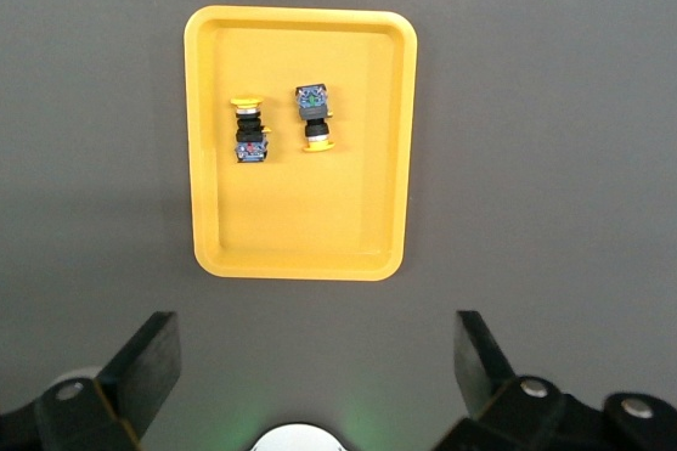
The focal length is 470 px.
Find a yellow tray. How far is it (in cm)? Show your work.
Location: (300, 221)
Edge pixels: (292, 279), (301, 9)
Size in pixels = sqrt((301 - 292)^2 + (279 - 9)^2) = 270 px
Physical size ≈ 33.7 cm
Distance = focal length * physical size / size in pixels = 470 * 33.7 / 270 = 58.7 cm
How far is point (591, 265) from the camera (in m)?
0.64
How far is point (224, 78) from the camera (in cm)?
57.3
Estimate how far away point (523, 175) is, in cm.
60.7
